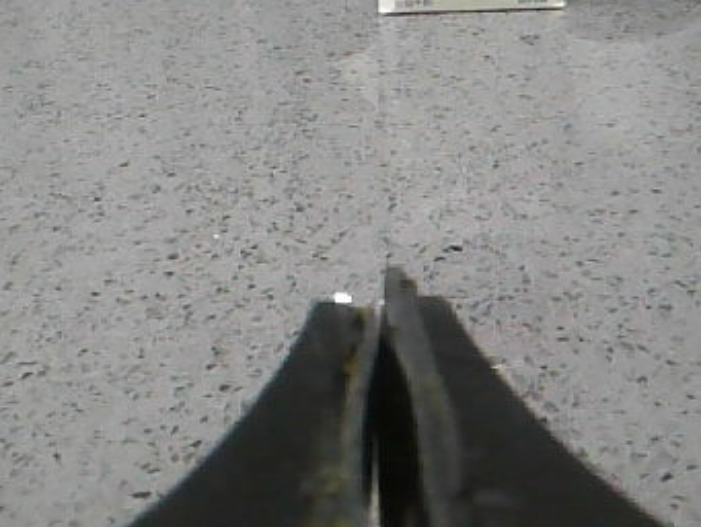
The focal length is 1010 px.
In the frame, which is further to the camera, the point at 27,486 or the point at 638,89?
the point at 638,89

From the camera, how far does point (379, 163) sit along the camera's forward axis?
0.30 meters

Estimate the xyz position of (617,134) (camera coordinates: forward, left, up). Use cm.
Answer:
(30.2, -8.1, 3.9)

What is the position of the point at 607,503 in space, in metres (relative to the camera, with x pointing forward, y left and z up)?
(0.076, -0.019, -0.017)

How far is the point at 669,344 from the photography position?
0.731 feet

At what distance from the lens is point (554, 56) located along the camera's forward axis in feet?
1.16

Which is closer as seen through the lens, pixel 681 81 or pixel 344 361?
pixel 344 361

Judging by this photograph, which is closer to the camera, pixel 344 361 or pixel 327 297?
pixel 344 361

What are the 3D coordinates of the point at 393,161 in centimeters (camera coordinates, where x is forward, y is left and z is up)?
(29.7, -1.3, 3.0)

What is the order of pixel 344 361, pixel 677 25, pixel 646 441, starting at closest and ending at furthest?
1. pixel 344 361
2. pixel 646 441
3. pixel 677 25

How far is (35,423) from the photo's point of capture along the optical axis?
0.707 ft

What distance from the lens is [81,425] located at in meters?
0.21

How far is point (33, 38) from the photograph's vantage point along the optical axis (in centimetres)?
39.3

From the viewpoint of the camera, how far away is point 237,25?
394 mm

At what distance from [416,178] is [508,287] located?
57 mm

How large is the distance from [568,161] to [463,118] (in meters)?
0.04

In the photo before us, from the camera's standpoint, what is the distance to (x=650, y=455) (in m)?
0.20

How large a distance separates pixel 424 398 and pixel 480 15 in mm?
317

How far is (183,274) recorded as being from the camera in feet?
0.84

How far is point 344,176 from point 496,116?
59mm

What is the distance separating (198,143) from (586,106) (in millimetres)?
124

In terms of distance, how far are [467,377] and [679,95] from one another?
25.2 centimetres

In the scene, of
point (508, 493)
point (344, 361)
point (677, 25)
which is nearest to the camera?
point (508, 493)
